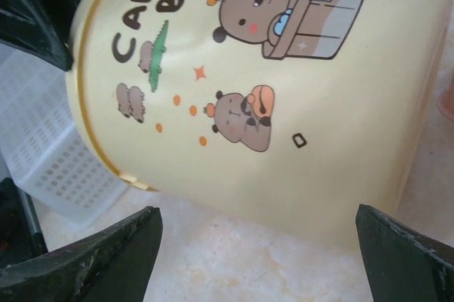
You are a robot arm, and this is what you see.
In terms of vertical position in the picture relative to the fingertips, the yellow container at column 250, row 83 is further up.
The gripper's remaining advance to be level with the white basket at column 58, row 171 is 0.193 meters.
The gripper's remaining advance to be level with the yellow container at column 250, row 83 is 0.076 meters.
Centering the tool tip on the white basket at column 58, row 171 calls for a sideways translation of 0.270 meters to the left.
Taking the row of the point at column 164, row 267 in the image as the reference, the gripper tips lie above it.
